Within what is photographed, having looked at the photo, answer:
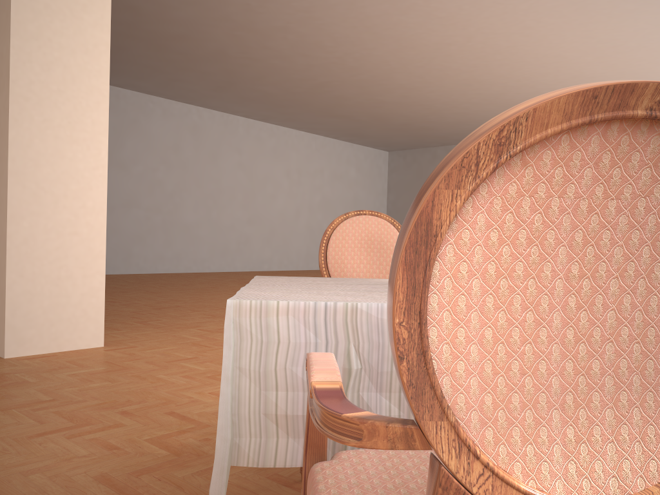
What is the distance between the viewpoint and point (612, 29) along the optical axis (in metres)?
8.28

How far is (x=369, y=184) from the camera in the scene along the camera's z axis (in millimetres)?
18874

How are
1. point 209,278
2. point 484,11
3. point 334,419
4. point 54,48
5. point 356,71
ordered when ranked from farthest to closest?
point 209,278 > point 356,71 > point 484,11 > point 54,48 > point 334,419

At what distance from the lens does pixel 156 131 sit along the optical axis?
1293 centimetres

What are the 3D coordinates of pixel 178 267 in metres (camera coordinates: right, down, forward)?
(-3.57, 0.31, 13.49)

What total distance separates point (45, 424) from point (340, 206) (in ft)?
51.4

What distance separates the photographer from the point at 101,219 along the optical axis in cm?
407

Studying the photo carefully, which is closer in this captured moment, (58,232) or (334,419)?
(334,419)

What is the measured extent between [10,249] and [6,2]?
1575 mm

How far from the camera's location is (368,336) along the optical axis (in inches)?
41.6

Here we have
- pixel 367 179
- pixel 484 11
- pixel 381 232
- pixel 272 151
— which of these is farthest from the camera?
pixel 367 179

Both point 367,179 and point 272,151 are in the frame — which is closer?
point 272,151

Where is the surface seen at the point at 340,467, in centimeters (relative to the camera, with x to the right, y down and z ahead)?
(2, 34, 90)

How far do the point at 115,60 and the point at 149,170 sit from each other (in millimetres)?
2943

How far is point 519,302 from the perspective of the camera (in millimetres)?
529

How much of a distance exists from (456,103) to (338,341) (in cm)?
1253

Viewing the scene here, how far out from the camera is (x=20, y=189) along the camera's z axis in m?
3.66

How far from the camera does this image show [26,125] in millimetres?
3673

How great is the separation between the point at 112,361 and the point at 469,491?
11.5 feet

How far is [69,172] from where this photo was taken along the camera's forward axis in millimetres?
3890

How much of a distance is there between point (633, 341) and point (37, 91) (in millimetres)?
4024

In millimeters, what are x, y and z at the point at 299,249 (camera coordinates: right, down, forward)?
(-884, -154, 16507)

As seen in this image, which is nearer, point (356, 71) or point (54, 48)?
point (54, 48)
